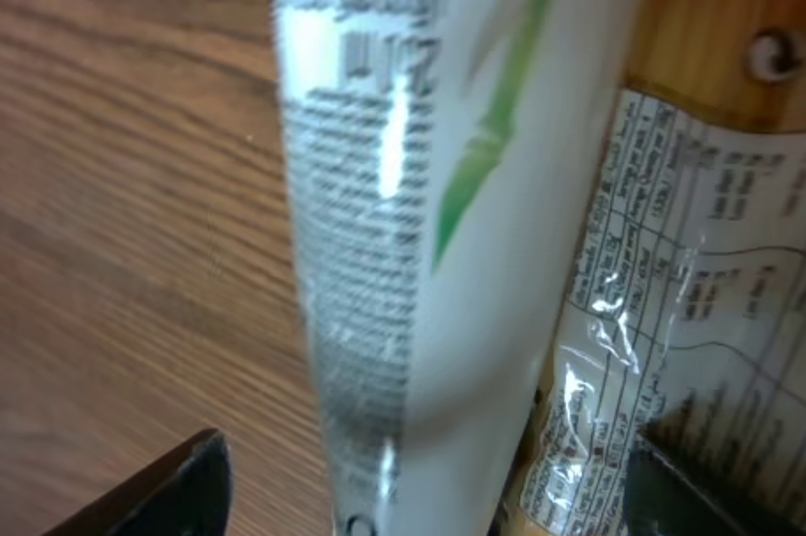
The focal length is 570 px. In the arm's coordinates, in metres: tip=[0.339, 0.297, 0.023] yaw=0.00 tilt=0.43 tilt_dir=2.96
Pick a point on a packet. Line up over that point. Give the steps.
Packet: at (778, 314)
Spot straight below the gripper: (425, 463)
Error right in the image: about 0.048 m
Error up in the image: about 0.028 m
Image right, in the arm's axes = (cos(yaw), sin(yaw)) = (cos(0.00), sin(0.00)) = (1.000, 0.000)
Image up, in the arm's axes = (-sin(yaw), cos(yaw)) = (0.000, 1.000)
Move = error right * image right + error up * image up = 0.048 * (1.000, 0.000) + 0.028 * (0.000, 1.000) = (0.048, 0.028) m
Target = tip + move = (0.339, 0.297) + (0.048, 0.028) = (0.387, 0.325) m
Distance to move = sqrt(0.048^2 + 0.028^2) = 0.056 m
Lined up before moving (within 0.02 m)? 0.056 >= 0.02, so no
